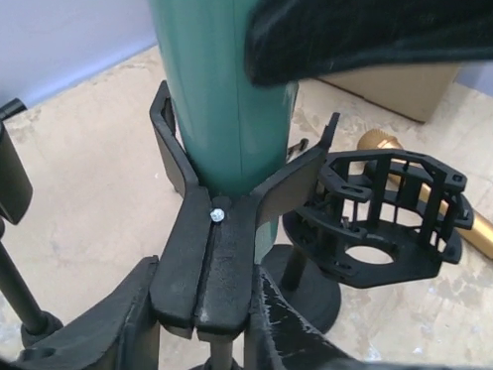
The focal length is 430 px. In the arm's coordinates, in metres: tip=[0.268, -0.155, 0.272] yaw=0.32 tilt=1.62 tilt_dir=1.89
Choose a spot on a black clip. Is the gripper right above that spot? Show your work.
Black clip: at (203, 249)
Going straight down, the gripper lands at: (205, 272)
Error right in the picture ≈ 0.000 m
Error up in the picture ≈ -0.009 m, after correcting for the viewing angle (in raw pixels, the point is above the landing spot)
Picture right, in the arm's axes = (cos(yaw), sin(yaw)) = (cos(0.32), sin(0.32)) = (0.949, 0.315)
Picture up, in the arm's axes = (-sin(yaw), cos(yaw)) = (-0.315, 0.949)
Move = error right × picture right + error up × picture up = 0.000 × (0.949, 0.315) + (-0.009) × (-0.315, 0.949) = (0.003, -0.009) m
Target = tip + move = (0.268, -0.155) + (0.003, -0.009) = (0.271, -0.164) m
Distance to move = √(0.003² + (-0.009)²) = 0.009 m
Lined up (within 0.02 m)? 0.009 < 0.02, so yes
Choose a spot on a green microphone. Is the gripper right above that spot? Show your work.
Green microphone: at (223, 80)
Going straight down, the gripper lands at: (205, 272)
Error right in the picture ≈ 0.004 m
Error up in the picture ≈ 0.001 m
Picture right, in the arm's axes = (cos(yaw), sin(yaw)) = (cos(0.32), sin(0.32)) = (0.949, 0.315)
Picture up, in the arm's axes = (-sin(yaw), cos(yaw)) = (-0.315, 0.949)
Move = error right × picture right + error up × picture up = 0.004 × (0.949, 0.315) + 0.001 × (-0.315, 0.949) = (0.003, 0.002) m
Target = tip + move = (0.268, -0.155) + (0.003, 0.002) = (0.271, -0.153) m
Distance to move = √(0.003² + 0.002²) = 0.004 m
Lined up (within 0.02 m)? 0.004 < 0.02, so yes
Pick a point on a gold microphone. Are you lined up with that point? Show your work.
Gold microphone: at (491, 241)
Going straight down, the gripper lands at: (205, 272)
Error right in the picture ≈ 0.313 m
Error up in the picture ≈ 0.213 m
Picture right, in the arm's axes = (cos(yaw), sin(yaw)) = (cos(0.32), sin(0.32)) = (0.949, 0.315)
Picture up, in the arm's axes = (-sin(yaw), cos(yaw)) = (-0.315, 0.949)
Move = error right × picture right + error up × picture up = 0.313 × (0.949, 0.315) + 0.213 × (-0.315, 0.949) = (0.230, 0.301) m
Target = tip + move = (0.268, -0.155) + (0.230, 0.301) = (0.498, 0.146) m
Distance to move = √(0.230² + 0.301²) = 0.379 m
Lined up (within 0.02 m)? 0.379 ≥ 0.02, so no
